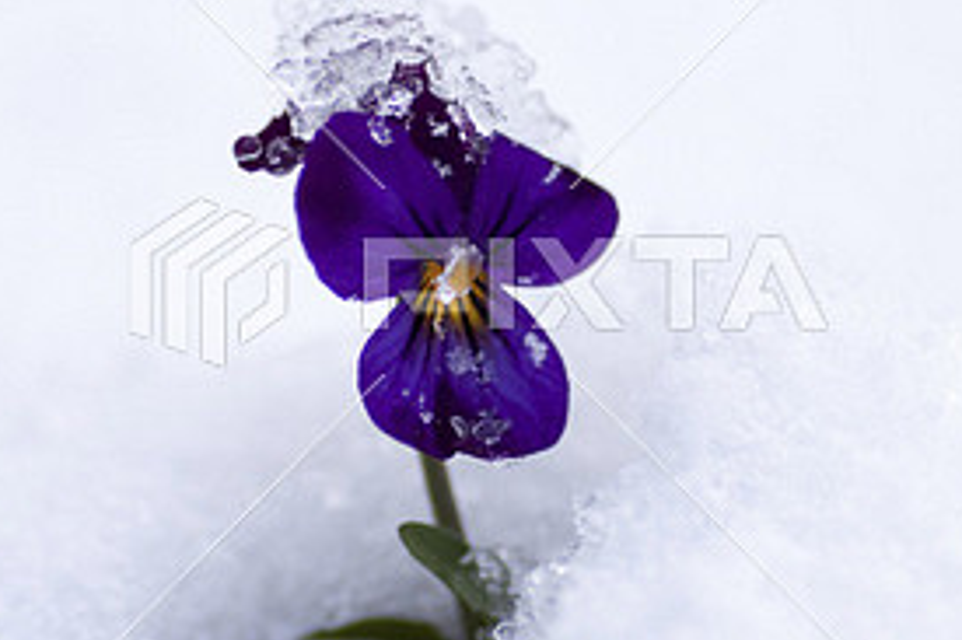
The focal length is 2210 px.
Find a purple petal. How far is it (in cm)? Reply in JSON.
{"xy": [463, 386], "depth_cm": 23.3}
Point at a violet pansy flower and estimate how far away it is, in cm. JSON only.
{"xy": [449, 274], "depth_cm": 24.0}
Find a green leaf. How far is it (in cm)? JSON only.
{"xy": [386, 634], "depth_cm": 24.4}
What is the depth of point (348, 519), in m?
0.25
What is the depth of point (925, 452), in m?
0.22
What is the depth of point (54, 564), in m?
0.24
